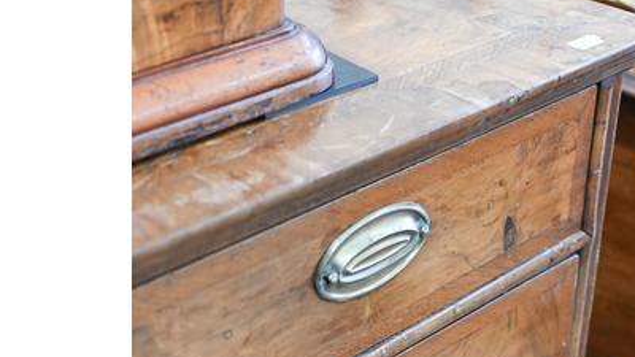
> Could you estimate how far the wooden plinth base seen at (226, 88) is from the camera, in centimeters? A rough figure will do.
Estimated at 101 centimeters.
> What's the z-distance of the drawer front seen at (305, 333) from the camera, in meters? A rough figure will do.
1.07 meters.
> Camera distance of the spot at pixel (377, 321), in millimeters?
That's 1122 millimeters.
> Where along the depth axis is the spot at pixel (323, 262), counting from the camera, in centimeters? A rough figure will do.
That's 104 centimeters.
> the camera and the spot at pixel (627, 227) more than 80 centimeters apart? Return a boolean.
true
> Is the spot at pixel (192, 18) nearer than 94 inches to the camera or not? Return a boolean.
true
